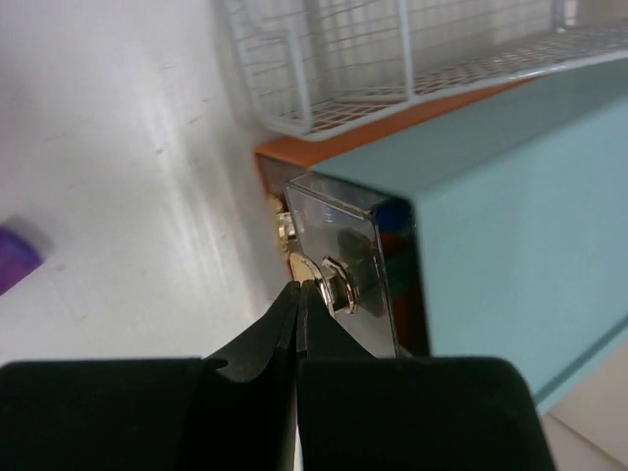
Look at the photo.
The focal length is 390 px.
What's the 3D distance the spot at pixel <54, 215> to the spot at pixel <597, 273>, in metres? 0.287 m
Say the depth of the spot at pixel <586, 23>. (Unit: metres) 0.354 m
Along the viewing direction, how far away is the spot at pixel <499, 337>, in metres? 0.173 m
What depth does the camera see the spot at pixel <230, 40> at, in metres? 0.217 m
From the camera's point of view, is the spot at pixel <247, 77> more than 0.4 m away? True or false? false
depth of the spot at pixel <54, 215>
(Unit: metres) 0.200 m
